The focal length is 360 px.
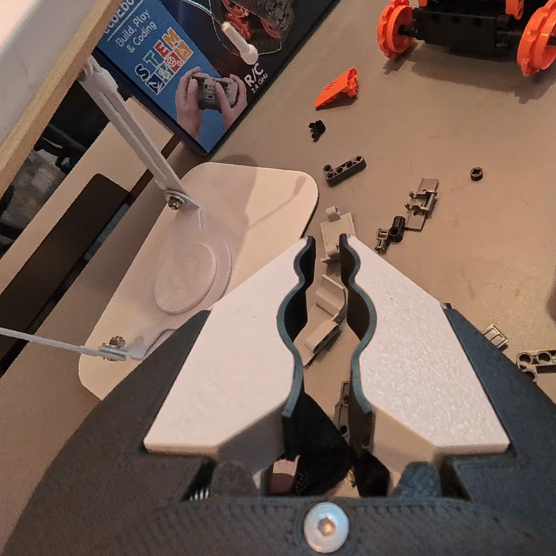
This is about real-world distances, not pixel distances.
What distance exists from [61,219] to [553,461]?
0.532 meters

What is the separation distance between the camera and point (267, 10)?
334 millimetres

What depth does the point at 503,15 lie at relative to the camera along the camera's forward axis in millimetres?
206

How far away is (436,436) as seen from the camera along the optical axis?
61 millimetres

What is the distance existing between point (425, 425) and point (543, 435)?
21mm

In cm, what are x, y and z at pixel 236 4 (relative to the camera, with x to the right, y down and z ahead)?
(-3.1, -23.5, 31.9)

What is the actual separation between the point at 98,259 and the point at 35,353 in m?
0.107

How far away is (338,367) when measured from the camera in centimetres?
21.5

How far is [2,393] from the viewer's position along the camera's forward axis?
0.393 metres

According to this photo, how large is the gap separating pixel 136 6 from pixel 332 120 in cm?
16.6

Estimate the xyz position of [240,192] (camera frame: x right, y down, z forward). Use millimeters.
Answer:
(-28, -75, 323)

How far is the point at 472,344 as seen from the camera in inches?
3.07

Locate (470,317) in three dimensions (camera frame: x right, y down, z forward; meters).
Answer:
(0.108, 0.022, 0.184)

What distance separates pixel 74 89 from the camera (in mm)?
1269

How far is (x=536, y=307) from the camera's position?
0.168 metres

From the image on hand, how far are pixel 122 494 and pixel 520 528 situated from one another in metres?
0.059

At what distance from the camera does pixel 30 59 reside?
0.552 ft
